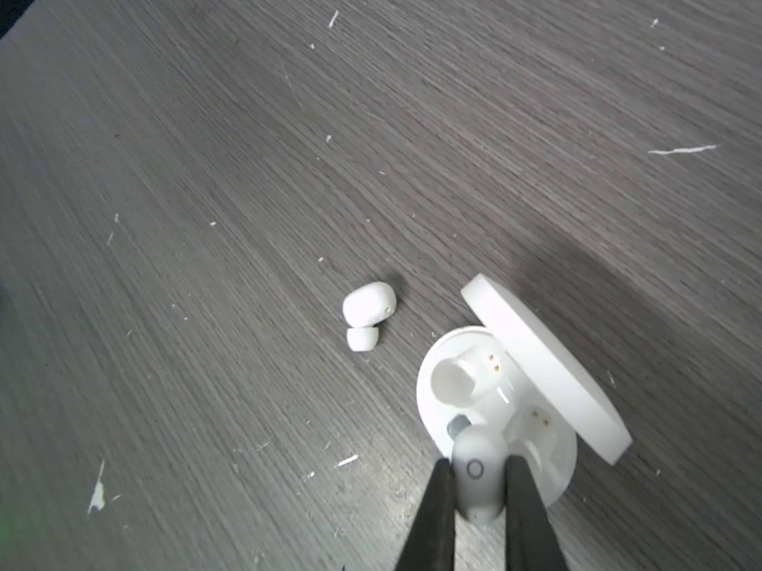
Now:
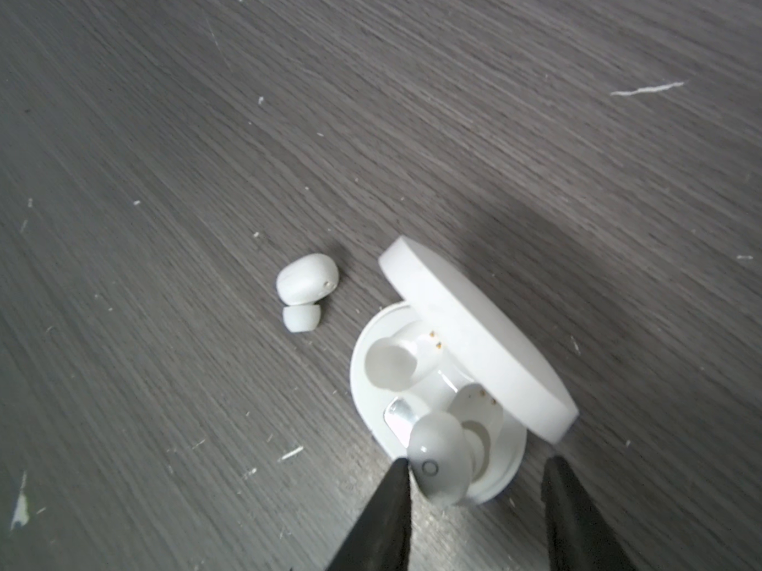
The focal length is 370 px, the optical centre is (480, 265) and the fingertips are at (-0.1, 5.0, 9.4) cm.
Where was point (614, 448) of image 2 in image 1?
[645, 476]
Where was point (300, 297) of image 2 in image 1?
[363, 320]
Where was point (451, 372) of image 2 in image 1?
[509, 393]
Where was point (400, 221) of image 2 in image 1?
[453, 256]
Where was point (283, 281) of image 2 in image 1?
[348, 305]
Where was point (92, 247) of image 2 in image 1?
[171, 261]
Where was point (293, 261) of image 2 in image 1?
[358, 287]
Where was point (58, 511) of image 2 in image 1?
[132, 499]
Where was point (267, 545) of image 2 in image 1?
[322, 543]
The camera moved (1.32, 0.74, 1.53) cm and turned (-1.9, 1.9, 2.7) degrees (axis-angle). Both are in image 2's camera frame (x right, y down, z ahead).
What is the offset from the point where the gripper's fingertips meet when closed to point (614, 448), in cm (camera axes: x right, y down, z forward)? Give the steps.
Match in image 1: (645, 476)
Lens distortion: small
Without the rotation = (645, 476) rotated by (1.9, -1.9, -2.7) degrees = (637, 450)
Disparity in x = 637 - 614 = 23 px
Pixels from centre = 637 - 480 = 157 px
Depth = (focal length * move right - pixels from centre * move ahead) / disparity = (370 * 1.32 - 157 * 1.53) / 23 = (488.4 - 240.21) / 23 = 248.19 / 23 = 10.8 cm
Right of the camera: about 3.9 cm
Down from the camera: about 5.0 cm
From the fingertips = (right, down, depth) - fingertips = (3.9, 5.0, 10.8) - (-0.1, 5.0, 9.4) = (4.0, 0.0, 1.4) cm
If I closed now, would that point be between the fingertips? maybe
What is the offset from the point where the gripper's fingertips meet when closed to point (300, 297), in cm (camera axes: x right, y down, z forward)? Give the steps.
Match in image 1: (363, 320)
Lens distortion: small
Without the rotation = (363, 320) rotated by (1.9, -1.9, -2.7) degrees = (352, 314)
Disparity in x = 352 - 300 = 52 px
Pixels from centre = 352 - 480 = -128 px
Depth = (focal length * move right - pixels from centre * move ahead) / disparity = (370 * 1.32 - (-128) * 1.53) / 52 = (488.4 - (-195.84)) / 52 = 684.24 / 52 = 13.2 cm
Right of the camera = (x - centre x) * depth / focal length = (300 - 480) * 13.2 / 370 = -6.4 cm
Down from the camera = (y - centre y) * depth / focal length = (297 - 265) * 13.2 / 370 = 1.1 cm
From the fingertips = (right, down, depth) - fingertips = (-6.4, 1.1, 13.2) - (-0.1, 5.0, 9.4) = (-6.3, -3.9, 3.8) cm
If I closed now, would that point be between the fingertips? no
